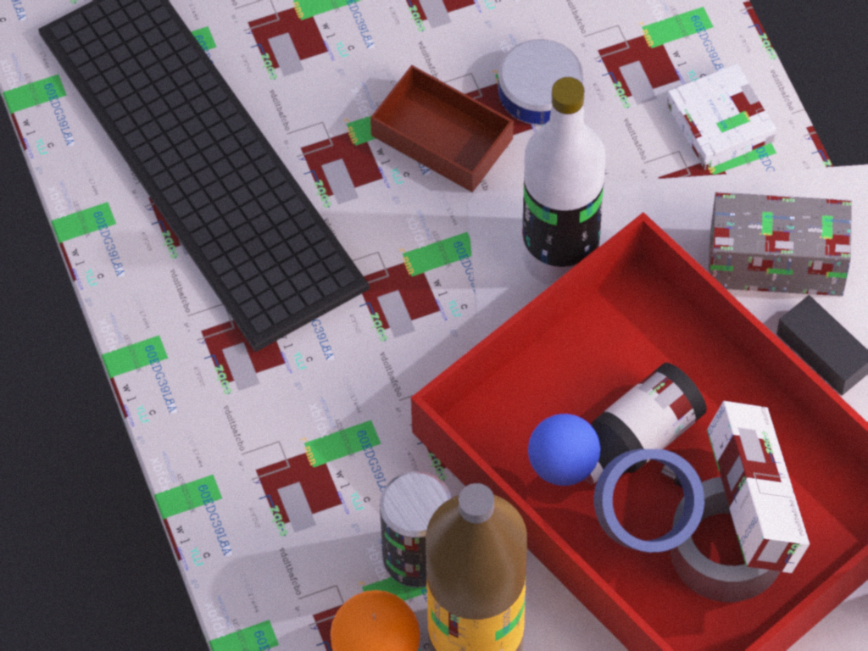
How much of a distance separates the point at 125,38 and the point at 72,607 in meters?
0.923

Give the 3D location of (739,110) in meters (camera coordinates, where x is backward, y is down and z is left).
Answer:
(-3.358, -0.214, -0.305)

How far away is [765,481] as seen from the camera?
10.096ft

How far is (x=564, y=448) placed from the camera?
3093mm

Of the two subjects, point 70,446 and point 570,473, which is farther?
point 70,446

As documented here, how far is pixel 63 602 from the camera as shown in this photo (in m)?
4.080

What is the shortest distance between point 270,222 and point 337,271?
87mm

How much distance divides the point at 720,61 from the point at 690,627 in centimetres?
62.5

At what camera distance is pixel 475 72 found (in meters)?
3.414

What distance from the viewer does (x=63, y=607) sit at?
4077mm

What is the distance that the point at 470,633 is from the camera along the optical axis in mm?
2992

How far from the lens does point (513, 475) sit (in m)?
3.198

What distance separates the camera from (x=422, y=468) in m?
3.206

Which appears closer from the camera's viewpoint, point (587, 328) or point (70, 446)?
point (587, 328)

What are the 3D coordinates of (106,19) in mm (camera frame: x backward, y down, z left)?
(-3428, -311, 334)

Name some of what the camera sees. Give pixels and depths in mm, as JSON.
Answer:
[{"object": "bottle", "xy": [475, 573], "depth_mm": 2889}]

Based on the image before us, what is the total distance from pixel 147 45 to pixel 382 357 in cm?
42.6
